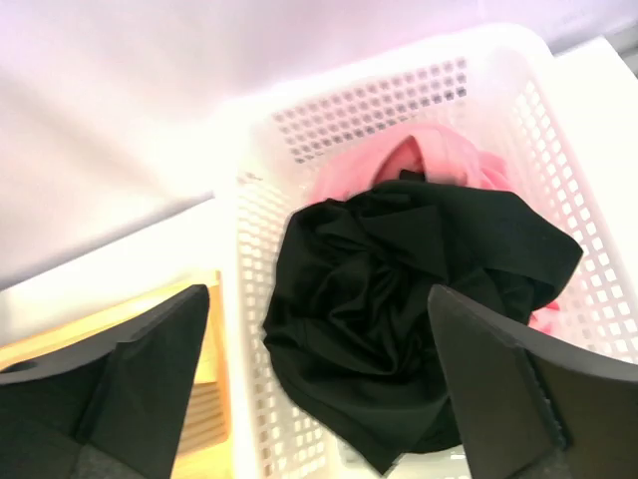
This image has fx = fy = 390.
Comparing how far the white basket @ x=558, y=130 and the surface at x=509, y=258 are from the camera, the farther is the white basket @ x=558, y=130.
